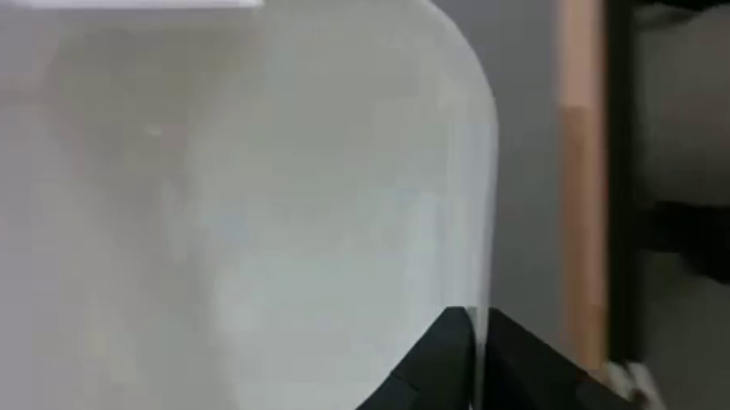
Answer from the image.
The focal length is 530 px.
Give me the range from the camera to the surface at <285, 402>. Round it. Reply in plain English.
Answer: Its depth is about 19 centimetres.
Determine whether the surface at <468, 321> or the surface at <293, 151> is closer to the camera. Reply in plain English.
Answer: It looks like the surface at <468, 321> is nearer.
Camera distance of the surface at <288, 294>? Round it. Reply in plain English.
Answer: The surface at <288, 294> sits about 20 centimetres away.
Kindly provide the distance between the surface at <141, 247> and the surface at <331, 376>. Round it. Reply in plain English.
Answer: roughly 9 centimetres
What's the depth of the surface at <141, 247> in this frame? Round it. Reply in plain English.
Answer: It's 21 centimetres away.
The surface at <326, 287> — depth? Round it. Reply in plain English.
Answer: The camera is 20 centimetres from the surface at <326, 287>.
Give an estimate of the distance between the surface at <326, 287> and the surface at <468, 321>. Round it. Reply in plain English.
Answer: Roughly 11 centimetres in a straight line.
